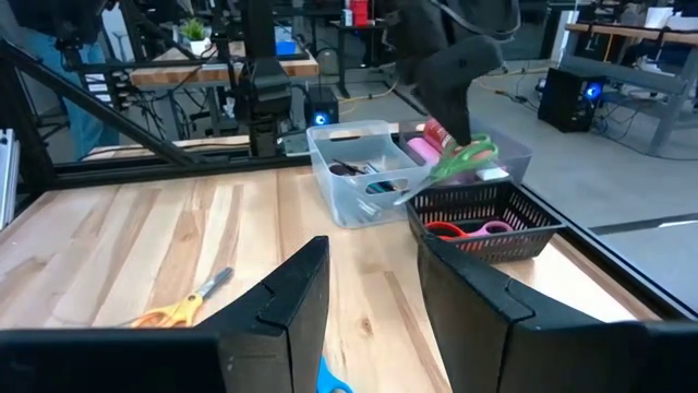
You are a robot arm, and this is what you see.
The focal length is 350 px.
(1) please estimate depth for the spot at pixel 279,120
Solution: That's 61.1cm.
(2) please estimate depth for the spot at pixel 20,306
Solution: That's 36.3cm.
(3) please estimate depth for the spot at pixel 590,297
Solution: That's 36.2cm.
